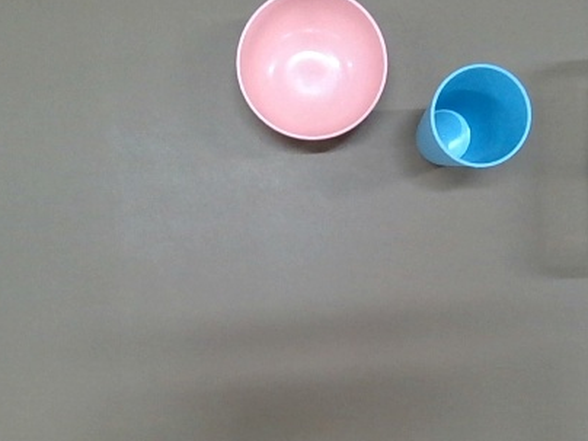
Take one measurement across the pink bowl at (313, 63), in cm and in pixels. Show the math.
Actual size ≈ 13.7 cm
Edges: (236, 64), (387, 64)
Apparent size = 387 − 236 = 151 px
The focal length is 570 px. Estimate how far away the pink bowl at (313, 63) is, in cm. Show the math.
Depth = focal length × actual size ÷ apparent size = 570 × 13.7 ÷ 151 = 51.7 cm
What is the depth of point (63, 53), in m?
0.55
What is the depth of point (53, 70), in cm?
55.1
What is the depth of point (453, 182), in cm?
56.6
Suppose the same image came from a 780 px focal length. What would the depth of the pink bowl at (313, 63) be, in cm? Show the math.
Depth = focal length × actual size ÷ apparent size = 780 × 13.7 ÷ 151 = 70.8 cm
